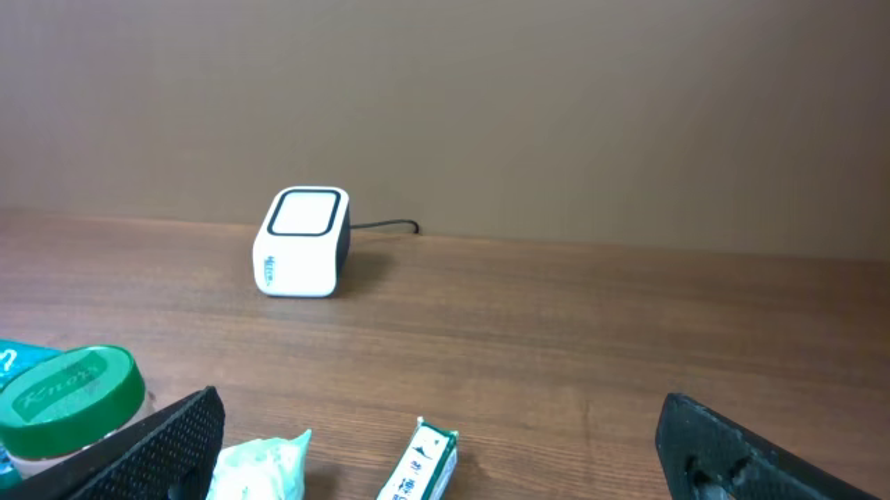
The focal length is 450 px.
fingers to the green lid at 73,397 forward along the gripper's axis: 11.2 cm
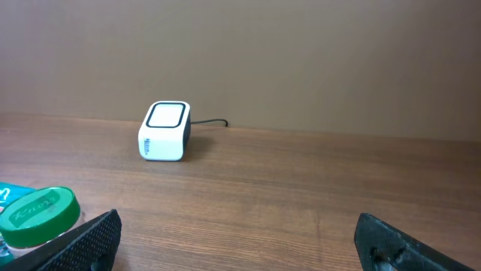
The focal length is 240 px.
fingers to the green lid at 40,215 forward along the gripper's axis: 11.2 cm
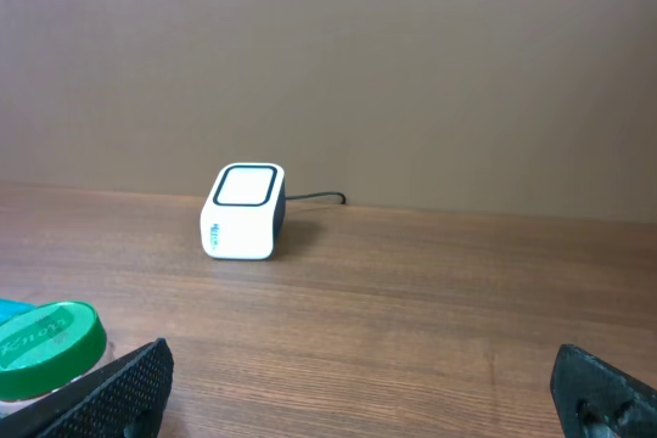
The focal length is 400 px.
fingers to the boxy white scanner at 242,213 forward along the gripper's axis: 36.4 cm
